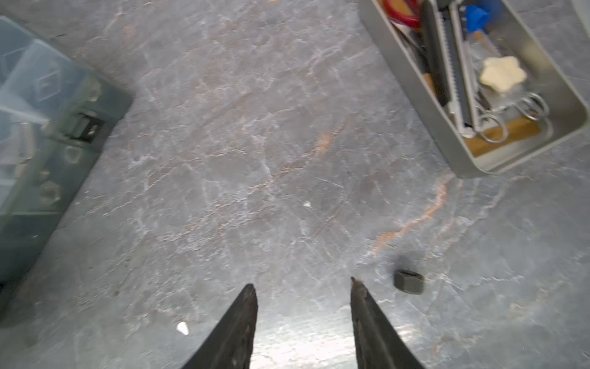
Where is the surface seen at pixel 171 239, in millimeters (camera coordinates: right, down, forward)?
(-135, 60, 214)

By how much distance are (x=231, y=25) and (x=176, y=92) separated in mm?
96

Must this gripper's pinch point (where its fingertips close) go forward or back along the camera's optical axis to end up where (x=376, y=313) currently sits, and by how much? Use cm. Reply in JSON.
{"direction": "back", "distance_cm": 2.0}

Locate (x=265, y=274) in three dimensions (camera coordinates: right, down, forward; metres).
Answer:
(-0.035, 0.086, 0.196)

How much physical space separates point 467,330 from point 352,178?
0.478 feet

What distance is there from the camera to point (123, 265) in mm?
218

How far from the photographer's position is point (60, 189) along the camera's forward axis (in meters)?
0.220

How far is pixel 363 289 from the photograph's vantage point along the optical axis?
87 mm

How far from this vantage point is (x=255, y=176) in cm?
21.0

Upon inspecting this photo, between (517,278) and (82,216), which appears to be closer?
(517,278)

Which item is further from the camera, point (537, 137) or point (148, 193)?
point (148, 193)

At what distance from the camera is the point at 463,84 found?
176 mm

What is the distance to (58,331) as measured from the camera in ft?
0.717

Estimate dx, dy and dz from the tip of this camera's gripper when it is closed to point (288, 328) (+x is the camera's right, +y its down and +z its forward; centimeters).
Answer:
(-1.2, 7.6, 9.2)

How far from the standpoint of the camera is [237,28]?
0.238 metres

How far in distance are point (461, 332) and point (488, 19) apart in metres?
0.251

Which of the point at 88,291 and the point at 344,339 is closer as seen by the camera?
the point at 344,339

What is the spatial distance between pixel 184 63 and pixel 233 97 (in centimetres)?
7.6

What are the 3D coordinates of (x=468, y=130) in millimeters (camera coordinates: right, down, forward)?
(138, -36, 174)

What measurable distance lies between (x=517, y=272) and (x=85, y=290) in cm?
40.9

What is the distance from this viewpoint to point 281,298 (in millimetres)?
191

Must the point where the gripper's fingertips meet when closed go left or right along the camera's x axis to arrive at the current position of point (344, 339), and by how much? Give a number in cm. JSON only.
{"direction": "right", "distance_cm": 3.7}

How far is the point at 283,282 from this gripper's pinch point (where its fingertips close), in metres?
0.108

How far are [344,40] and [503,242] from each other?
226mm

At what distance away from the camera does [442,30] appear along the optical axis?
6.95 inches
